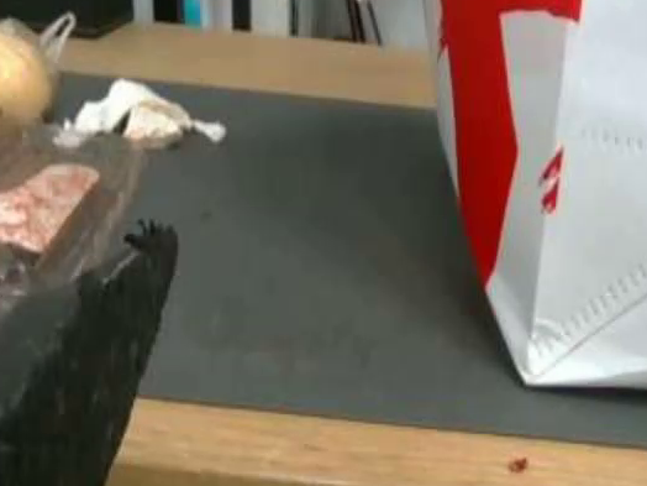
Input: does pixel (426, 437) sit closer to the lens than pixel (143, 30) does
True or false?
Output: true
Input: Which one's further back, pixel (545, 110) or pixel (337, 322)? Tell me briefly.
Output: Pixel (337, 322) is deeper.
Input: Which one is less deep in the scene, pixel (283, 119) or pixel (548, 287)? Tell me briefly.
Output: Looks like pixel (548, 287).
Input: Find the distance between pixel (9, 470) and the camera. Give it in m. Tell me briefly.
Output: 0.076m or so.
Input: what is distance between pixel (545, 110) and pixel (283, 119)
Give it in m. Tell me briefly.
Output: 0.344m or so.
